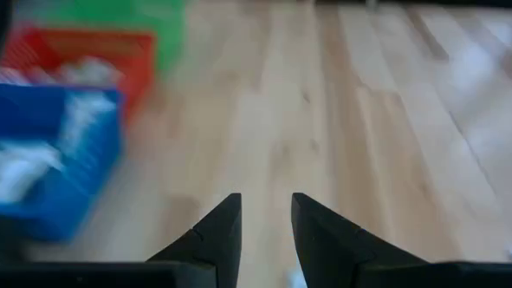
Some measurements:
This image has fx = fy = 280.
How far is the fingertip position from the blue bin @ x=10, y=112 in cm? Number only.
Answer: 25.6
